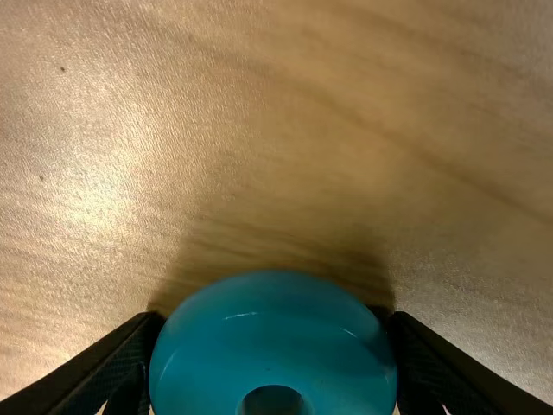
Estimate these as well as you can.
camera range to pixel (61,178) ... 3.3 in
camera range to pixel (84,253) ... 3.6 in
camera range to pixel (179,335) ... 2.9 in
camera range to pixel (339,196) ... 3.4 in
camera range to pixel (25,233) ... 3.5 in
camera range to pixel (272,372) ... 2.9 in
